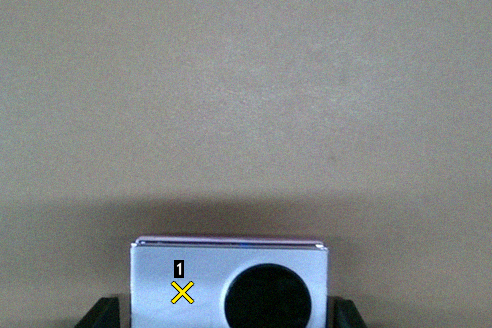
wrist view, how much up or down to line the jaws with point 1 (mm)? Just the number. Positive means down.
-19
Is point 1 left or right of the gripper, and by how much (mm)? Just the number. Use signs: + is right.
-15
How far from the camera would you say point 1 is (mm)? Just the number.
134
